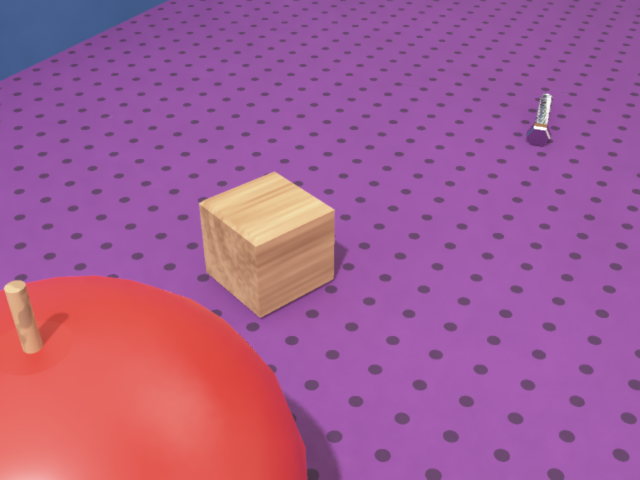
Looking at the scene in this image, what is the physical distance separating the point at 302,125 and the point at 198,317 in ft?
0.634

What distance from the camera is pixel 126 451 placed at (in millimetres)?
90

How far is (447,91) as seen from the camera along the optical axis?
325mm

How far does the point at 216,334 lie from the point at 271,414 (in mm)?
14

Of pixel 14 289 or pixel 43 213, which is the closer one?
pixel 14 289

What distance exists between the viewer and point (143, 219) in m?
0.243

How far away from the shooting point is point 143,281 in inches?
8.54

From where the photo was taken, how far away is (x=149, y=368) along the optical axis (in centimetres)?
9.9

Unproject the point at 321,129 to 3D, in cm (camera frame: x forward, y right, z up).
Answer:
(29.5, 0.1, 4.4)

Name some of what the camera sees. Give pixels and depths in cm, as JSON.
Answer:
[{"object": "bolt", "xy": [541, 120], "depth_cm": 28.8}]

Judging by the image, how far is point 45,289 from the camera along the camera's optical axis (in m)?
0.111

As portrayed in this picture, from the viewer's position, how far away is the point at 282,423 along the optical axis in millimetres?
111

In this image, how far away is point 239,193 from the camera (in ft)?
0.678

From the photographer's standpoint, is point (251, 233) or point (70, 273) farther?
point (70, 273)

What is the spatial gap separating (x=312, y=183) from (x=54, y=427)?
17.9cm

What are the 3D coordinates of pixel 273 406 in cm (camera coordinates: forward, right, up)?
(11.1, -0.7, -2.5)

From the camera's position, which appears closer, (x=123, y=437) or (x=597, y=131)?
(x=123, y=437)
